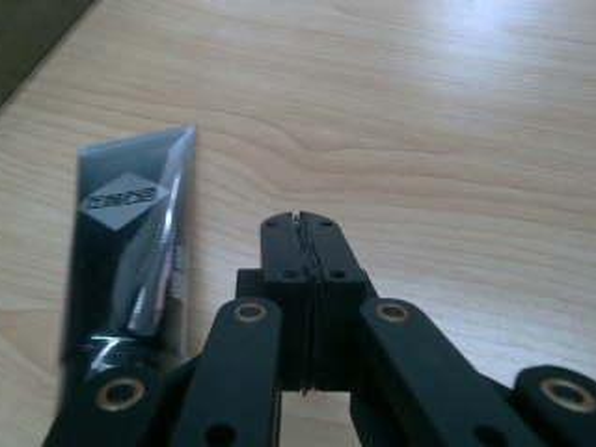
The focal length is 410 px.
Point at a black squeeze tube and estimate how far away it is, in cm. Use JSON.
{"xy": [129, 256], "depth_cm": 15.3}
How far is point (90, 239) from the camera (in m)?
0.160
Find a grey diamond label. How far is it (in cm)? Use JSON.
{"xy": [116, 203], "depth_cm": 17.0}
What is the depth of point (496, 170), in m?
0.172
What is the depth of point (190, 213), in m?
0.185
